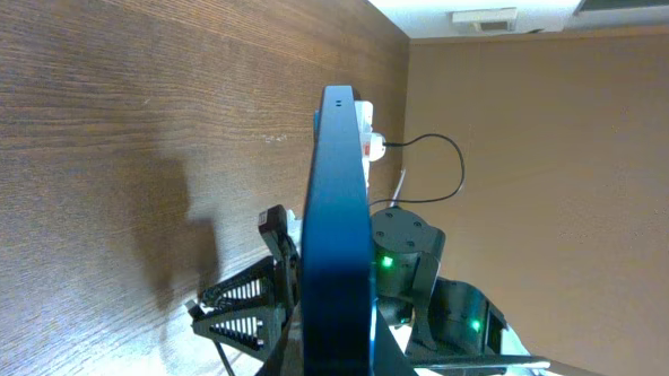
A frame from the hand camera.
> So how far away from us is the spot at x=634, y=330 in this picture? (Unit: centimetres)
86.1
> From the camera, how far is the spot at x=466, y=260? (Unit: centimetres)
102.1
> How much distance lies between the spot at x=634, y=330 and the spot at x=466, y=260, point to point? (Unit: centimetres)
41.0
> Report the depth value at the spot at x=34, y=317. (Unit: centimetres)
24.0
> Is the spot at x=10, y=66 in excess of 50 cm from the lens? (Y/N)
N.
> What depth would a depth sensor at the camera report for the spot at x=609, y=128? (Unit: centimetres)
82.4
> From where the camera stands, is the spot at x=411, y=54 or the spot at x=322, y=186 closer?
spot at x=322, y=186
